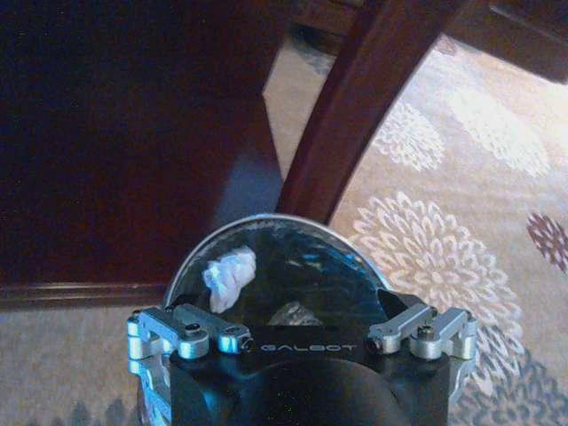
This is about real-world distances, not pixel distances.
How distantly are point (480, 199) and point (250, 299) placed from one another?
0.812 metres

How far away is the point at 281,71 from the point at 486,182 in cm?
69.6

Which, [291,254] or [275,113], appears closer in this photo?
[291,254]

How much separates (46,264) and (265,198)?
1.099 ft

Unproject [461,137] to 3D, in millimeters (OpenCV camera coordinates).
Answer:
(602, -258, 1143)

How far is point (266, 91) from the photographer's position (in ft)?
2.922

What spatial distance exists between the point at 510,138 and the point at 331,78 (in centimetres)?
125.5

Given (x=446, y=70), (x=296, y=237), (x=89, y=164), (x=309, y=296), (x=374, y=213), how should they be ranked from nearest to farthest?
1. (x=296, y=237)
2. (x=309, y=296)
3. (x=89, y=164)
4. (x=374, y=213)
5. (x=446, y=70)

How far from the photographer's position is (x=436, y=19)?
0.917 ft

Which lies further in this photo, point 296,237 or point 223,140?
point 223,140

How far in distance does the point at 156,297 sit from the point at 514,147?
1.326m

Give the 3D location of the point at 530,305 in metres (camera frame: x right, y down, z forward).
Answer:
(0.587, 0.214, 0.803)

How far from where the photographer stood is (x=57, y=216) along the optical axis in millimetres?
461

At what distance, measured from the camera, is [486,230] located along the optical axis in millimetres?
907

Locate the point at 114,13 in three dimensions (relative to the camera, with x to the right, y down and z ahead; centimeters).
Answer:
(-26.8, -32.8, 56.0)

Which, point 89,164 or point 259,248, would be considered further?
point 89,164

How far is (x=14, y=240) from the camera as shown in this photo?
42.7 cm

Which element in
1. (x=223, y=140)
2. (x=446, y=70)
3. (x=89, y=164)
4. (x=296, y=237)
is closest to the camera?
(x=296, y=237)

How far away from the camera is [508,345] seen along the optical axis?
2.328 feet

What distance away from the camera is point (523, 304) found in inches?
31.34

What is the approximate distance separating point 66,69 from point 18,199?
0.883ft

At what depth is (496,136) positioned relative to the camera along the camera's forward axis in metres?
1.247

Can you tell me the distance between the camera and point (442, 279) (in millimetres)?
750
